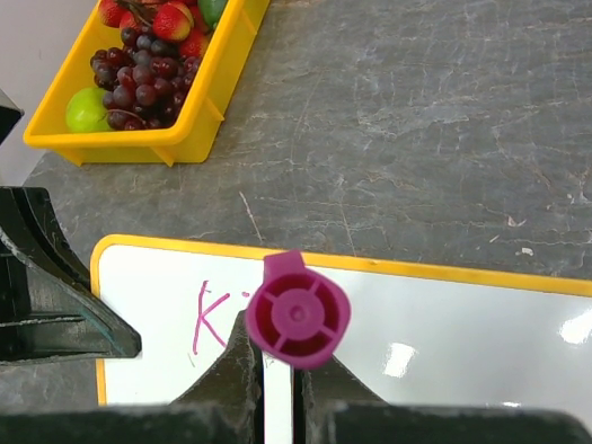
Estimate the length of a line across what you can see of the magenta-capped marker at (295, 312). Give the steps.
Actual span ≈ 1.7 cm
Edge pixels: (274, 355), (315, 273)
Span in pixels = √((315 - 274)² + (355 - 273)²) = 92 px
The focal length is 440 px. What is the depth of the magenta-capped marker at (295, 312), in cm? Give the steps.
Distance from the camera = focal length × actual span / span in pixels = 440 × 1.7 / 92 = 8.1 cm
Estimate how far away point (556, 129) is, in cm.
33.4
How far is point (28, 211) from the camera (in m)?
0.253
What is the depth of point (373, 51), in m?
0.441
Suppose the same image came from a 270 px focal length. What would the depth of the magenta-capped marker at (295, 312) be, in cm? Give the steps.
Distance from the camera = focal length × actual span / span in pixels = 270 × 1.7 / 92 = 5.0 cm
